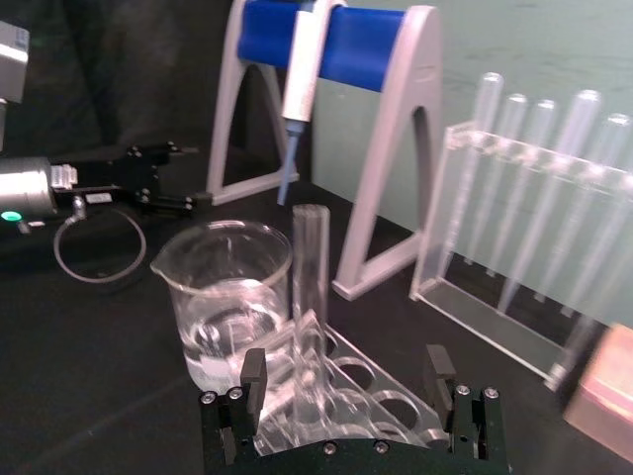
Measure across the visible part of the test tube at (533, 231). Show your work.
Physical span ≈ 20.3 cm
Edge pixels: (501, 311), (591, 90)
Span in the image = √((591 - 501)² + (311 - 90)²) = 239 px
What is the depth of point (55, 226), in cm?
52.3
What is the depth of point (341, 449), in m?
0.111
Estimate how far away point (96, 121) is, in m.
0.740
